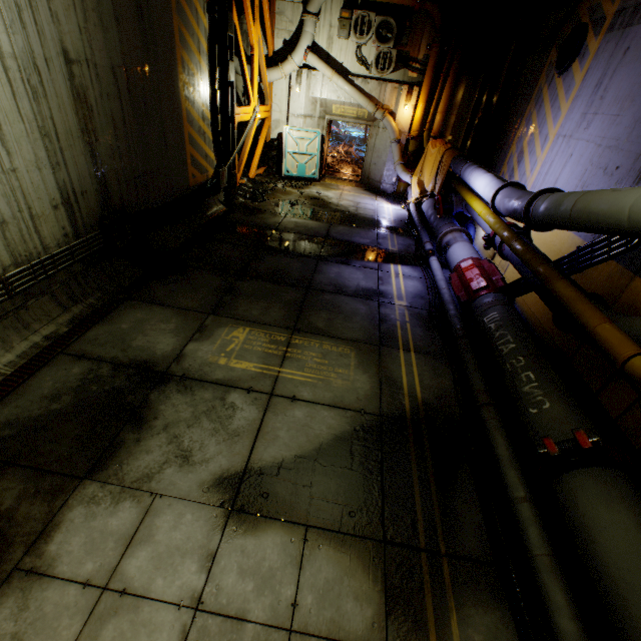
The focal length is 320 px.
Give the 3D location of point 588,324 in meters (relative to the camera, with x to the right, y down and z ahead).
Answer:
(2.95, 0.04, 3.53)

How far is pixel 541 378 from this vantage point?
13.7 feet

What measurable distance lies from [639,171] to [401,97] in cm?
1088

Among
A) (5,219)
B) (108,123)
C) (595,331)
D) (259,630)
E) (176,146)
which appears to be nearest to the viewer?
(259,630)

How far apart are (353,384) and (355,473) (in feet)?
4.45

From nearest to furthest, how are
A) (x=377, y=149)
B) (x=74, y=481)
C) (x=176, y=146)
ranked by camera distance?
(x=74, y=481), (x=176, y=146), (x=377, y=149)

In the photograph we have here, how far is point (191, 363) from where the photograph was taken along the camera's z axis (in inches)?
182

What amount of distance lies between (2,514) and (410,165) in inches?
607

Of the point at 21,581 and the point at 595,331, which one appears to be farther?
the point at 595,331

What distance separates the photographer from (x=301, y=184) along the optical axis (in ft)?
46.2

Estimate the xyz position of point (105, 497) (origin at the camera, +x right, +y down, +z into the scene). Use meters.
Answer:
(-2.05, 1.69, 3.06)

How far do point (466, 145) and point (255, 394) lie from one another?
12919 millimetres

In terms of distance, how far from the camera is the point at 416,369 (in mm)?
5141

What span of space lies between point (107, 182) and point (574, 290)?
7318mm

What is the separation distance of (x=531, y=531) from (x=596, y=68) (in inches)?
305

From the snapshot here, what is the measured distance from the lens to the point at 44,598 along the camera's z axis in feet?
8.02

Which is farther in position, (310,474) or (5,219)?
(5,219)

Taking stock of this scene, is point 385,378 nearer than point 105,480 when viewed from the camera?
No

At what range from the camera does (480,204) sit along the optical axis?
287 inches

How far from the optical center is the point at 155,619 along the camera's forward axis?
243cm

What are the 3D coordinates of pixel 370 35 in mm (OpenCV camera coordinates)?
(1826, -10495, 11805)

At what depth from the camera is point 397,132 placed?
13305 millimetres

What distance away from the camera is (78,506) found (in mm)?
2973
